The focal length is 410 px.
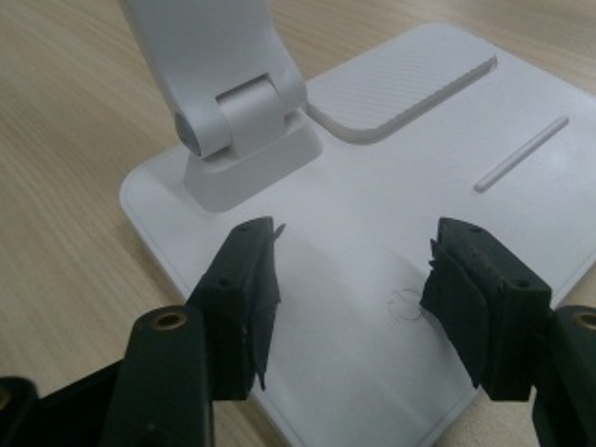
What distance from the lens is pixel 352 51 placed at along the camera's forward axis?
0.710 ft

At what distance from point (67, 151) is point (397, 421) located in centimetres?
16.6

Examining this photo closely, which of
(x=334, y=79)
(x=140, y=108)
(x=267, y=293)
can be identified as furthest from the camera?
(x=140, y=108)

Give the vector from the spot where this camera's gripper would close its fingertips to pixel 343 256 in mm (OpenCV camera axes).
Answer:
(-1, 3, 6)

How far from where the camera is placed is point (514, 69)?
16.6 centimetres

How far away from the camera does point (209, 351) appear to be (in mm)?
66

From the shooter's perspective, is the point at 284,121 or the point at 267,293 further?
the point at 284,121

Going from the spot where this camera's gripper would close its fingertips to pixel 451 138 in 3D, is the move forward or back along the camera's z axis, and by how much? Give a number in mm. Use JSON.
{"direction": "forward", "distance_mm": 32}

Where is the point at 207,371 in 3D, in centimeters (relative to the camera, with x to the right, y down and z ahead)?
(-1.3, 2.1, 5.9)

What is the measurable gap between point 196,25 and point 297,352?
0.288ft

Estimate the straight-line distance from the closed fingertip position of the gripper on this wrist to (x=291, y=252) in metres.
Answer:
0.018

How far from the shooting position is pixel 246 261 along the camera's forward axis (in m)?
0.078

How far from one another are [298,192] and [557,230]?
3.19 inches

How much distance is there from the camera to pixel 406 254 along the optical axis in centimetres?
11.7

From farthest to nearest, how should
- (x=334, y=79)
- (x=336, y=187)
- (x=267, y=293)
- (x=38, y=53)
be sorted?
1. (x=38, y=53)
2. (x=334, y=79)
3. (x=336, y=187)
4. (x=267, y=293)

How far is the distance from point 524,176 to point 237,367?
0.114m

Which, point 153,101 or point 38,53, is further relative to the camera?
point 38,53

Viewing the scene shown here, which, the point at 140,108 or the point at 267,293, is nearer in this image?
the point at 267,293

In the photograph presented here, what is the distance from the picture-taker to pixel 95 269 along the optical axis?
0.138 meters

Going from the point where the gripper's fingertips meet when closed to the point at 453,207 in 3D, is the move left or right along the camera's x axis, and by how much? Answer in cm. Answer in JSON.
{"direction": "right", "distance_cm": 3.5}

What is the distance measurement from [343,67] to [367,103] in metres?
0.026

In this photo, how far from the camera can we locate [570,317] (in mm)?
60

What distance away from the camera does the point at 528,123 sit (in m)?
0.147

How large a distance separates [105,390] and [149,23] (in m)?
0.085

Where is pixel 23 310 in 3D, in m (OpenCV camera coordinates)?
(-0.086, 0.027, 0.131)

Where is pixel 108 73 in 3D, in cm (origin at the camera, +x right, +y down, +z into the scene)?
(-9.8, -7.8, 21.5)

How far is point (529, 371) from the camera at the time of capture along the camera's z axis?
65 millimetres
